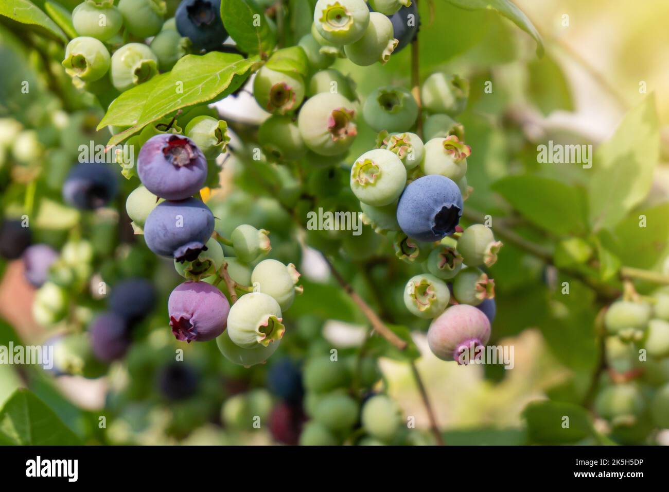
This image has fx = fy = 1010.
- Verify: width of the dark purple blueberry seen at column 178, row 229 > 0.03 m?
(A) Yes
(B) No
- (B)
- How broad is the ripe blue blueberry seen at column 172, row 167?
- 0.014 m
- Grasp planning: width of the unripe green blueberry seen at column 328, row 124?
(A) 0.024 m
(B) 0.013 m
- (B)
